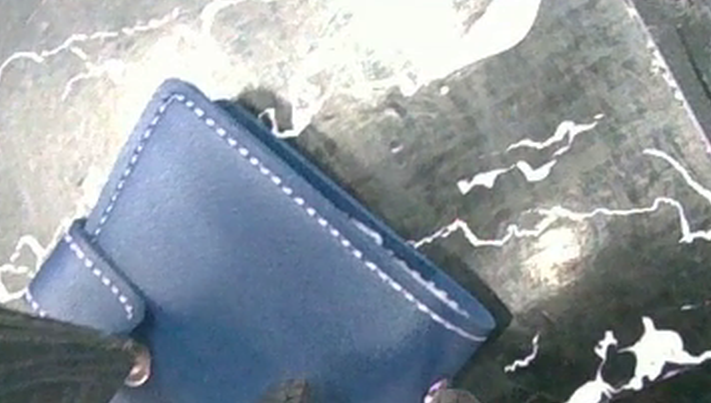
Query: does the point at (629,89) exceed 13 inches in distance from the camera
Result: No
Query: Work out how far the point at (327,41) is from the camera's viewpoint. Answer in a sentence.
Result: The point at (327,41) lies at roughly 6.7 inches from the camera.
Query: What's the depth of the point at (323,285) in this frame? Answer in a sentence.
Result: Measured from the camera, the point at (323,285) is 6.0 inches away.
